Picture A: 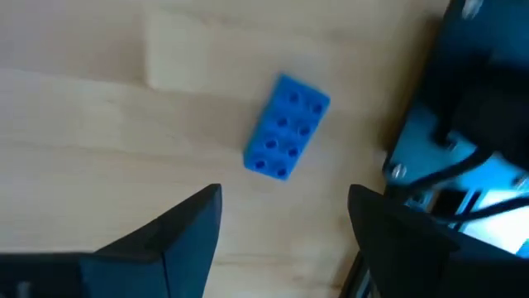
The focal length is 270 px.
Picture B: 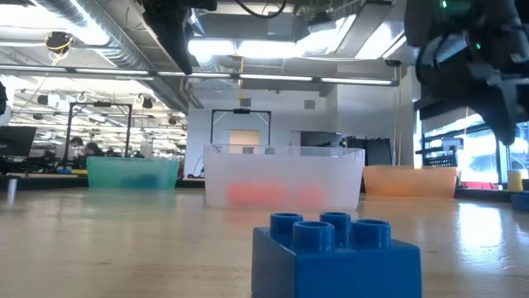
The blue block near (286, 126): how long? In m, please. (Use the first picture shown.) 0.068 metres
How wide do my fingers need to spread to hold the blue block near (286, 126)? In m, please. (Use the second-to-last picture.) 0.039 metres
